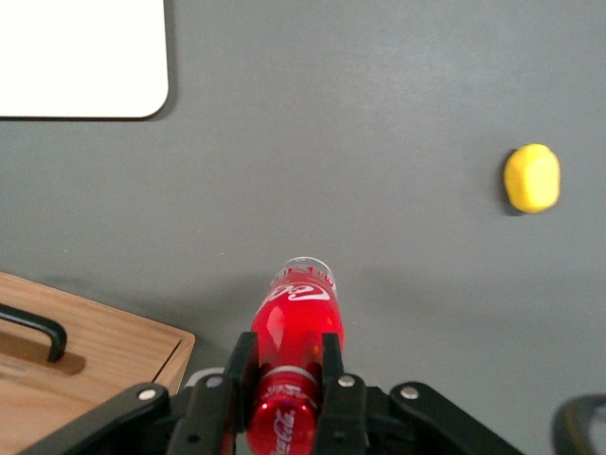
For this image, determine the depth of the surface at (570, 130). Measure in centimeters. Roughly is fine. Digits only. 45
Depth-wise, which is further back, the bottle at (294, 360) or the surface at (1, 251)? surface at (1, 251)
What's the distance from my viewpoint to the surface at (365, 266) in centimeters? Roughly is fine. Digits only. 46
